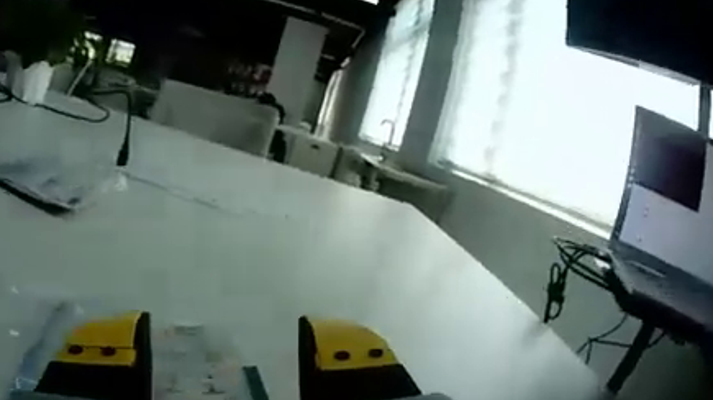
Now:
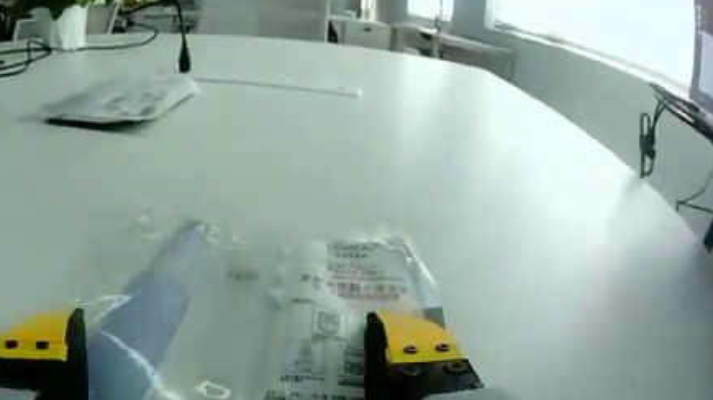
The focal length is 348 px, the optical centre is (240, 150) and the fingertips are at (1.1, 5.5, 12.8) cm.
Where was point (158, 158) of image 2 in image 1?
[73, 246]
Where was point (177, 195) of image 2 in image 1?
[79, 285]
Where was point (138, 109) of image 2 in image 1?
[68, 196]
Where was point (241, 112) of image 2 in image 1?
[157, 220]
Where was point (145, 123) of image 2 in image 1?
[70, 211]
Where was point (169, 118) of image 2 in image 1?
[93, 210]
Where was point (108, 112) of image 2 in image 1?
[43, 191]
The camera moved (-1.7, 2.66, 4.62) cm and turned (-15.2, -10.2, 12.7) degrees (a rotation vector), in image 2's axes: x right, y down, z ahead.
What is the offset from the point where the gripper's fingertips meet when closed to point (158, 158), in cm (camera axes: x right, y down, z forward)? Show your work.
Match in image 1: (73, 246)
Lens distortion: too large to triangulate
Depth by eye ≈ 25.4 cm
Right of the camera = (x − centre x) × depth / focal length = (158 − 240) × 25.4 / 348 = -6.0 cm
Down from the camera = (y − centre y) × depth / focal length = (158 − 150) × 25.4 / 348 = 0.6 cm
Offset = (right, down, depth) − fingertips = (-6.0, 0.6, 25.4) − (1.1, 5.5, 12.8) = (-7.1, -4.9, 12.6) cm
Between the fingers? no
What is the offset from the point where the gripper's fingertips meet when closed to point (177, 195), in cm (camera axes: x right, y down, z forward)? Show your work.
Match in image 1: (79, 285)
Lens distortion: too large to triangulate
Depth by eye ≈ 20.8 cm
Right of the camera = (x − centre x) × depth / focal length = (177 − 240) × 20.8 / 348 = -3.8 cm
Down from the camera = (y − centre y) × depth / focal length = (195 − 150) × 20.8 / 348 = 2.7 cm
Offset = (right, down, depth) − fingertips = (-3.8, 2.7, 20.8) − (1.1, 5.5, 12.8) = (-4.9, -2.8, 8.0) cm
Between the fingers? no
